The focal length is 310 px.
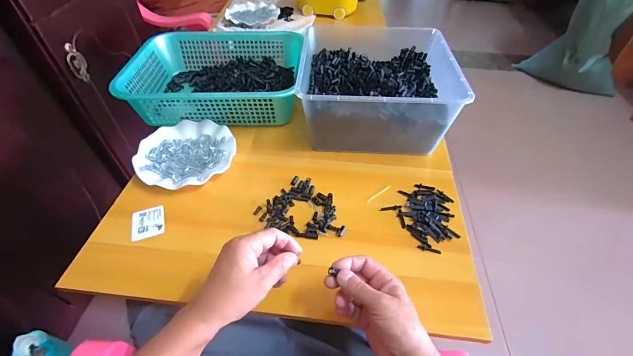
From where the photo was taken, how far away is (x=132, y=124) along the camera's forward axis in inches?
34.93

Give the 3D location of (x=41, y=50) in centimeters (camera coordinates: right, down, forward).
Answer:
(-58.4, -27.1, 65.7)

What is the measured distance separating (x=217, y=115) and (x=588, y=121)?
1935 millimetres

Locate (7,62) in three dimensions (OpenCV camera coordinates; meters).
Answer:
(-0.610, -0.227, 0.610)

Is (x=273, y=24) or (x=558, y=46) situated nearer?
(x=273, y=24)

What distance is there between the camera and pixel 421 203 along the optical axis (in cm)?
52.5

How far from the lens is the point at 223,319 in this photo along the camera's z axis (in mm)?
313

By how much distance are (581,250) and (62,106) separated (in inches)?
79.20

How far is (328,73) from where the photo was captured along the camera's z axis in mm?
682

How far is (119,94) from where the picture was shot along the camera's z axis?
1.980 ft

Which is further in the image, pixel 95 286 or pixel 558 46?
pixel 558 46

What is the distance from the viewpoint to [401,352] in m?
0.319

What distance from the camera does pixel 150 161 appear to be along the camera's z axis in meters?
0.580

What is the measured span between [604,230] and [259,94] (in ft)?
4.937

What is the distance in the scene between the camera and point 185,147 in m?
0.614

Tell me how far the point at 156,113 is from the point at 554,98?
2.009 metres

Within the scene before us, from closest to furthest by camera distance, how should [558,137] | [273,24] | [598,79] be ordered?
[273,24] → [598,79] → [558,137]

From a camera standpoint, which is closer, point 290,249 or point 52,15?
point 290,249

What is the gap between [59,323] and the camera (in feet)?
2.648

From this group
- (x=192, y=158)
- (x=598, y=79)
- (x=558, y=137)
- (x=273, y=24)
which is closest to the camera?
(x=192, y=158)

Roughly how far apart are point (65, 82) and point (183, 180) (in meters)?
0.448

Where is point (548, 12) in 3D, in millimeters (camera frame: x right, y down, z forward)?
(1428, -1019, 1901)

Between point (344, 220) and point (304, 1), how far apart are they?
34.72 inches
